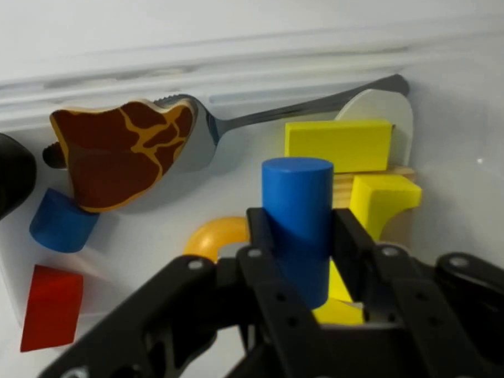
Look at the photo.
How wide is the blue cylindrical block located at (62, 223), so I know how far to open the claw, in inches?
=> around 1.4 in
